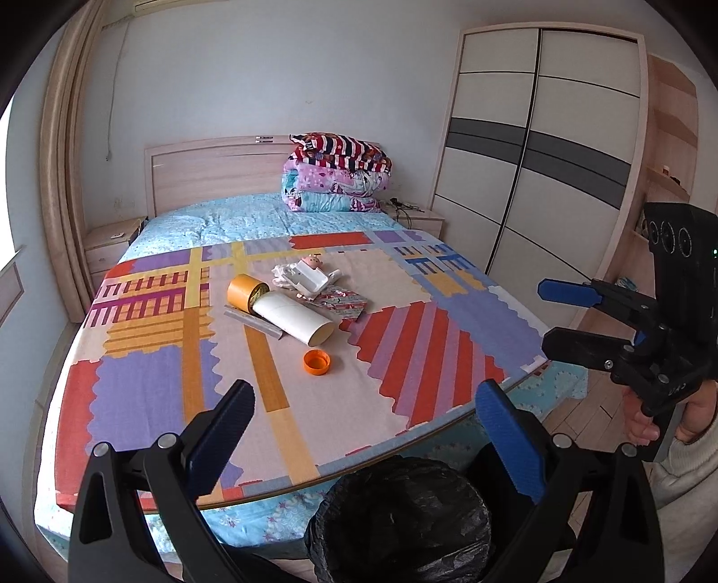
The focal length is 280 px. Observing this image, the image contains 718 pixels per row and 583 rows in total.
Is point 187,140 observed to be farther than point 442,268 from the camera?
Yes

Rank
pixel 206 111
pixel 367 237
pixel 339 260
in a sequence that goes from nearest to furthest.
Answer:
pixel 339 260
pixel 367 237
pixel 206 111

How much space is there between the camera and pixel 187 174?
146.8 cm

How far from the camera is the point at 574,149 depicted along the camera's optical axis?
1176 mm

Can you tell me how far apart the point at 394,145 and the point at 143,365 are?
91.24 inches

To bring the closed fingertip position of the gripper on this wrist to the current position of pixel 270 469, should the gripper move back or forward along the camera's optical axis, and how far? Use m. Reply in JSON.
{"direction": "forward", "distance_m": 0.073}

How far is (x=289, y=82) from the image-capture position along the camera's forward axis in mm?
1402

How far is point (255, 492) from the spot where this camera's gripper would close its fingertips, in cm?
16.2

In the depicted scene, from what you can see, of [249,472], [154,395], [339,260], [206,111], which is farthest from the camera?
[206,111]

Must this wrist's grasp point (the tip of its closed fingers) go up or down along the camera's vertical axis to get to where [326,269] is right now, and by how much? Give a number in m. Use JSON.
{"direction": "up", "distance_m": 0.103}

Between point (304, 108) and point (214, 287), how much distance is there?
72.22 inches

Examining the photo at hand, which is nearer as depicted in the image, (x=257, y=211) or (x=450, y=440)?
(x=450, y=440)

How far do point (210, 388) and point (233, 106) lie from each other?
1.970 metres

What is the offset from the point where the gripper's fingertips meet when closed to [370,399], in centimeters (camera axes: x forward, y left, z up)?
(15.8, -0.5, -6.5)

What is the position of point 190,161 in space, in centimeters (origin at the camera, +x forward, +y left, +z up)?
(142.5, 122.1, 101.1)

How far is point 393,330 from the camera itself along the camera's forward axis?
387 millimetres

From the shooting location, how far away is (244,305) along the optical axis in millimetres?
340

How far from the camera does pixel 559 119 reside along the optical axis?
3.872 feet

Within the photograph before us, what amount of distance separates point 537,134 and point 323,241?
73.09 inches

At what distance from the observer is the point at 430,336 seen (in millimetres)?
389

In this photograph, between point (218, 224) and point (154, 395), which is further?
point (218, 224)

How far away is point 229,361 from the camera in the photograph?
0.958ft

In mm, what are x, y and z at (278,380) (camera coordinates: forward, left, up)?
(287, 97, -81)

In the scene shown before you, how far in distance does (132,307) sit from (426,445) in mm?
606

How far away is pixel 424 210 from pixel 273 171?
4.347 ft

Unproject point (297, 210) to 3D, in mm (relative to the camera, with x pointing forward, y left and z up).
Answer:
(1597, 425, 602)

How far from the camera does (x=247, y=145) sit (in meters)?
1.559
